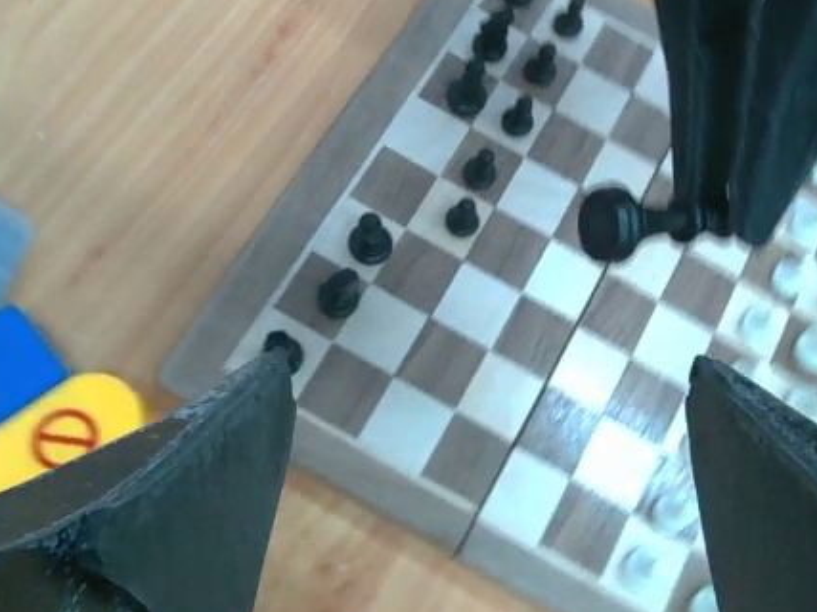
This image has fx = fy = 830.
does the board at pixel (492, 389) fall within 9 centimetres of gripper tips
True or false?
False
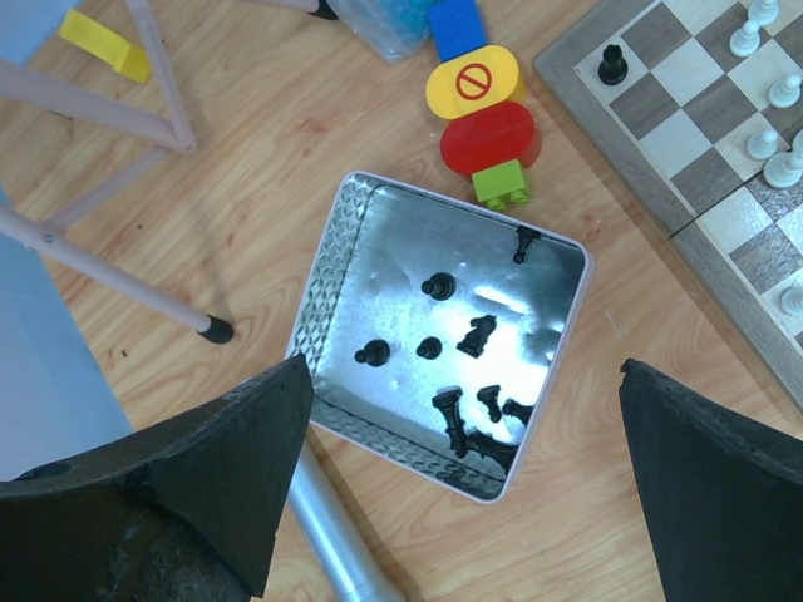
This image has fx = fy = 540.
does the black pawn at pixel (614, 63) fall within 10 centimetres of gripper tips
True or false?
False
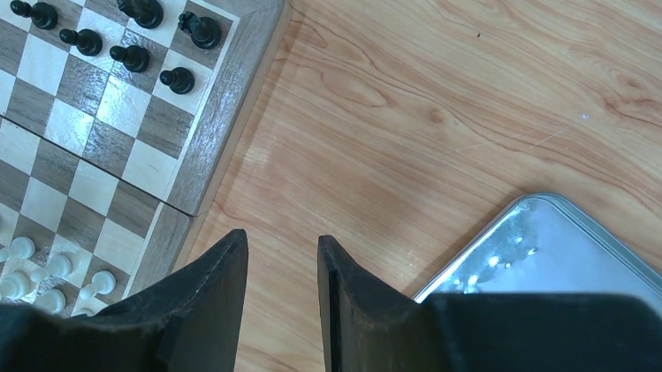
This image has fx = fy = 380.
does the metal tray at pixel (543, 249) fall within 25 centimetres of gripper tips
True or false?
True
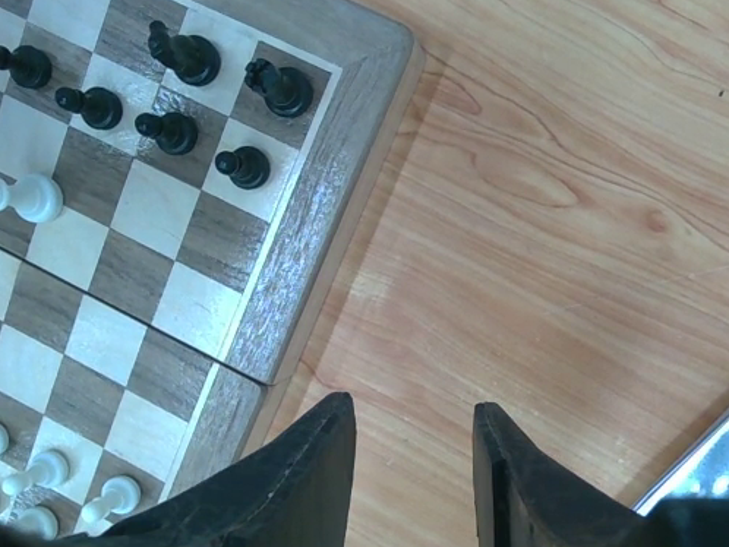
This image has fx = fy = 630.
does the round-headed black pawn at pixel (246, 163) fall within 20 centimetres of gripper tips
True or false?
True
